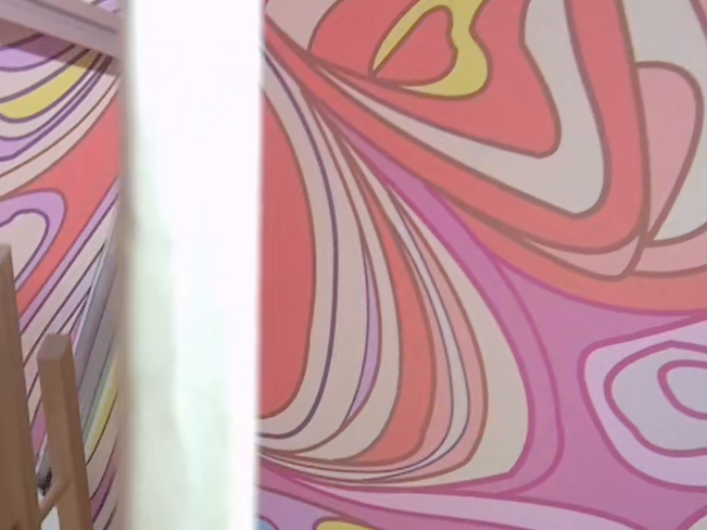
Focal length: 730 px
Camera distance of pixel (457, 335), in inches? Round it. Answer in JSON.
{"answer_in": 24}
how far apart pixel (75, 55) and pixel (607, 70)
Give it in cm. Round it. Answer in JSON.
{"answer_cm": 40}
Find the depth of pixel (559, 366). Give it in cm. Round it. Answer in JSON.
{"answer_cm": 57}
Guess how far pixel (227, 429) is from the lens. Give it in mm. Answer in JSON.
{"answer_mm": 51}
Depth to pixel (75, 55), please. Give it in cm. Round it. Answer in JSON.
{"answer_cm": 60}
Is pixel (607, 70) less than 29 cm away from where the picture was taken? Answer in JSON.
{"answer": false}
